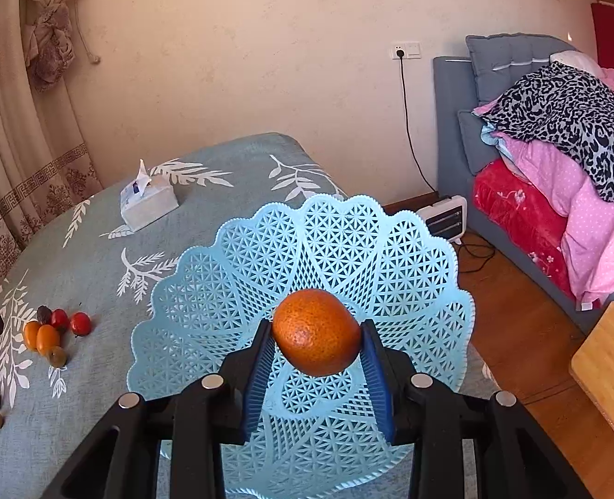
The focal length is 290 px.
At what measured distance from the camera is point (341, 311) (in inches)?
4.22

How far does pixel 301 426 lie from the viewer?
0.479 ft

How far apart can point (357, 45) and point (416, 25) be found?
0.36m

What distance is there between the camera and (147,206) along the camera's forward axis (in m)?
0.39

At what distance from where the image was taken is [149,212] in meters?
0.40

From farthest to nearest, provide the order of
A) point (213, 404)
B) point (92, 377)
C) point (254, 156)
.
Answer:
point (254, 156) → point (92, 377) → point (213, 404)

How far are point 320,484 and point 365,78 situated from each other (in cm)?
138.8

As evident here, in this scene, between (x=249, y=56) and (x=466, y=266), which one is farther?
(x=466, y=266)

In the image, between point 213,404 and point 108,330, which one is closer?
point 213,404

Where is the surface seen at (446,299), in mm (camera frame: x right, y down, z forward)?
(77, 27, 142)

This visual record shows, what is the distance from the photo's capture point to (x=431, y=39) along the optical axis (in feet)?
3.45

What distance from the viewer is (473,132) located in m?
1.09

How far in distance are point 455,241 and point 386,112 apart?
0.72 meters

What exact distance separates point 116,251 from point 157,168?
26.8cm

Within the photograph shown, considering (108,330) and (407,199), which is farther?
(407,199)

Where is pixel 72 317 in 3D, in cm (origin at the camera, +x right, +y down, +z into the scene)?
(-26.7, 7.5, 23.7)

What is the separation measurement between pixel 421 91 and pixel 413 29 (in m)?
0.34

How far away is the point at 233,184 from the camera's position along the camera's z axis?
443 millimetres

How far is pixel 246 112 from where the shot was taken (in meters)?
1.09

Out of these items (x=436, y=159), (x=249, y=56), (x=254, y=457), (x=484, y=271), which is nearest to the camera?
(x=254, y=457)

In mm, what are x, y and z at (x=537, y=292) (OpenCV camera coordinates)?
(1007, 183, 938)

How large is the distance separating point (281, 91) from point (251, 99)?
0.14m

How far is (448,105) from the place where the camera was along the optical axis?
1.17 m
